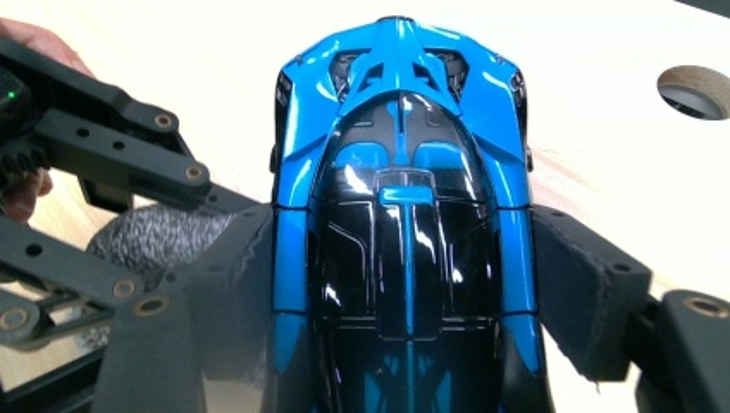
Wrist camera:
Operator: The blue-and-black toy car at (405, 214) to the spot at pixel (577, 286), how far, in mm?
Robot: about 35 mm
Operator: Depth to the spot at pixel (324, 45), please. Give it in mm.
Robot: about 96 mm
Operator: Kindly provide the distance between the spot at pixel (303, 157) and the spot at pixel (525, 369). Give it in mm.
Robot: about 62 mm
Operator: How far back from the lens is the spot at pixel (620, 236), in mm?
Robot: about 200 mm
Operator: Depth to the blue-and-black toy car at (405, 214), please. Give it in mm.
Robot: about 74 mm
